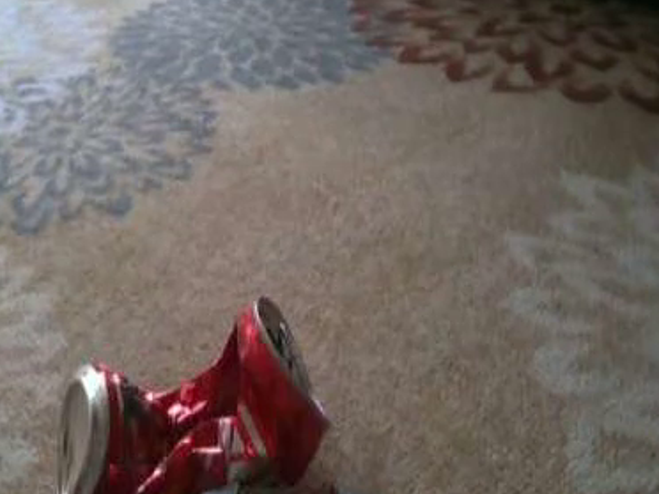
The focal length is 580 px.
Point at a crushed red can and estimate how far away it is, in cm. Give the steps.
Position in the image: (190, 424)
Edges: (57, 475), (307, 379)
Apparent size = √((307 - 57)² + (475 - 379)²) = 268 px
Physical size ≈ 10.4 cm
Depth = focal length × physical size / apparent size = 580 × 10.4 / 268 = 22.5 cm
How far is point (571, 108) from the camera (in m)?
0.51
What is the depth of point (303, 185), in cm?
42.8
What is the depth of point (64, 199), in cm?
42.7
